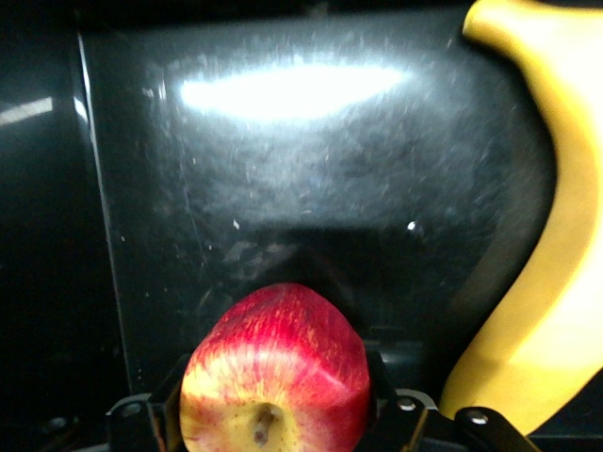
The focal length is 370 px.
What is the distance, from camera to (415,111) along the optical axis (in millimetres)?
161

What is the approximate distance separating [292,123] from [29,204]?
0.111 meters

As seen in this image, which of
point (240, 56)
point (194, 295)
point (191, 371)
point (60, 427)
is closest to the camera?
point (60, 427)

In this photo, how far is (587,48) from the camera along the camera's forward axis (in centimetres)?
13.0

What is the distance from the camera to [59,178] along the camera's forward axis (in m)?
0.154

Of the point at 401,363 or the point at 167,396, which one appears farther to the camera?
the point at 401,363

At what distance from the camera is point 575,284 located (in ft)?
0.438

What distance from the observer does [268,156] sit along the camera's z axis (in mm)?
168

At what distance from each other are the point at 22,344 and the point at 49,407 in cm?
3.2

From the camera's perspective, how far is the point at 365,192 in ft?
0.553

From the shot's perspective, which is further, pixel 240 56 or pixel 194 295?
pixel 194 295

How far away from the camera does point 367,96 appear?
6.33 inches

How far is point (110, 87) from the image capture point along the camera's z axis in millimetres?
167

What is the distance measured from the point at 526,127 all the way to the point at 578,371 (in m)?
0.102

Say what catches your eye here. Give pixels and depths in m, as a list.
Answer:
- apple (278, 372): 0.120 m

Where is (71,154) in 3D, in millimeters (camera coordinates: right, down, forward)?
(-104, -34, 161)

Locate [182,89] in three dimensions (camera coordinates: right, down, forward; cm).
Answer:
(-5.5, -6.4, 16.5)

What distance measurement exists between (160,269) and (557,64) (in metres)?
0.190
